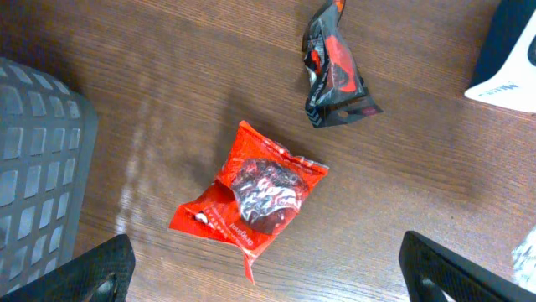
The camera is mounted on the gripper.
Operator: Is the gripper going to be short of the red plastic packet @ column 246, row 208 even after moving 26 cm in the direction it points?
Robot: no
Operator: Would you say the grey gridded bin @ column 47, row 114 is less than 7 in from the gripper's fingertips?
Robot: no
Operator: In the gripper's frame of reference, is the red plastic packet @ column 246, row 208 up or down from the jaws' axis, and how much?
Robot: 11 cm down
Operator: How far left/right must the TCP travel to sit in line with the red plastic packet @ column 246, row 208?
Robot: 2 cm to the left
